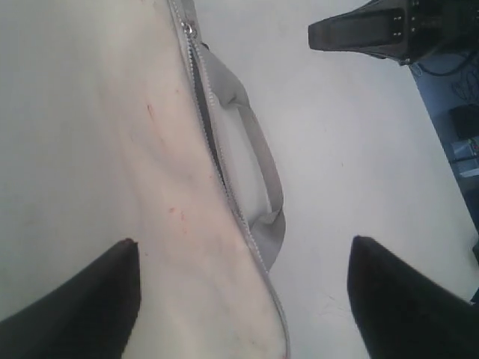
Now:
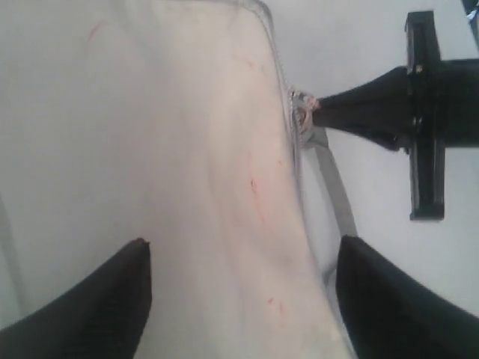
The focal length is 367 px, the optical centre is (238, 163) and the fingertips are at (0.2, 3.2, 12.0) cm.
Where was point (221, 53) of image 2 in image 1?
out of view
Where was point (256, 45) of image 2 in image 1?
out of view
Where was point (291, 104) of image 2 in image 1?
[187, 40]
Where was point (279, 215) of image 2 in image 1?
[181, 137]
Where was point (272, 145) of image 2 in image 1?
[168, 76]
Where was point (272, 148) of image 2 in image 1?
[168, 79]
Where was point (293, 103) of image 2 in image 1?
[189, 39]
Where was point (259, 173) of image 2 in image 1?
[155, 99]
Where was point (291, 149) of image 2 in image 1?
[189, 80]
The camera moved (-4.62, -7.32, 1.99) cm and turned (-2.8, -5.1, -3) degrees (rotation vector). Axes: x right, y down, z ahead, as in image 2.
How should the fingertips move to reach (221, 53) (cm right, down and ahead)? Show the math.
In image 1: out of view, so can't triangulate
Depth by eye ≈ 25.2 cm
Right of the camera = (x - centre x) * depth / focal length = (221 - 238) * 25.2 / 367 = -1.2 cm
Down from the camera = (y - centre y) * depth / focal length = (53 - 163) * 25.2 / 367 = -7.6 cm
From the fingertips = (right, down, depth) - fingertips = (-1.2, -7.6, 25.2) - (0.2, 3.2, 12.0) = (-1.4, -10.8, 13.2) cm
Would closing now pinch that exact spot? no
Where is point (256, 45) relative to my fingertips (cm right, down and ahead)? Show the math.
In image 1: out of view, so can't triangulate
Depth by eye ≈ 24.8 cm
Right of the camera = (x - centre x) * depth / focal length = (256 - 238) * 24.8 / 367 = 1.2 cm
Down from the camera = (y - centre y) * depth / focal length = (45 - 163) * 24.8 / 367 = -8.0 cm
From the fingertips = (right, down, depth) - fingertips = (1.2, -8.0, 24.8) - (0.2, 3.2, 12.0) = (1.0, -11.2, 12.8) cm
Would closing now pinch that exact spot? no
